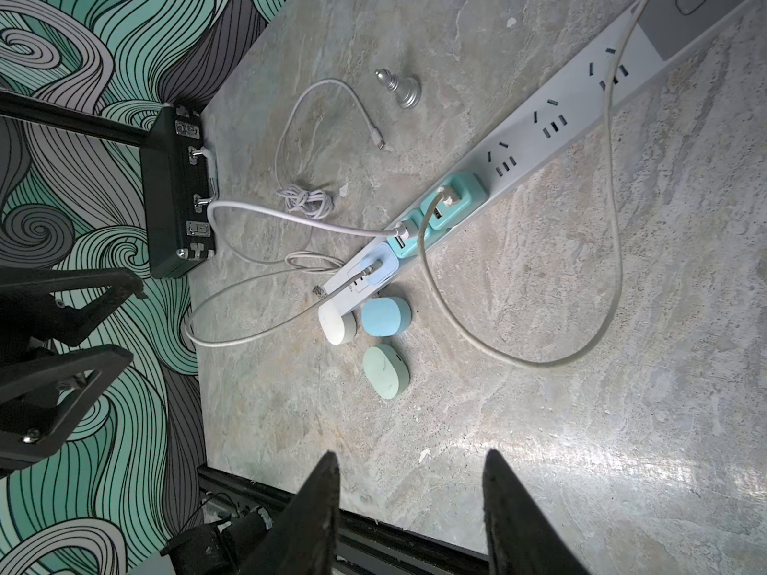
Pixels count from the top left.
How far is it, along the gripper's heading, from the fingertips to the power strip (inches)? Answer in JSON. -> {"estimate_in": 7.4}
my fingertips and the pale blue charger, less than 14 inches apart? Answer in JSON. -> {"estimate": true}
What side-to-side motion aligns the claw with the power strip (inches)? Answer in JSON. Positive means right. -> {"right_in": 6.7}
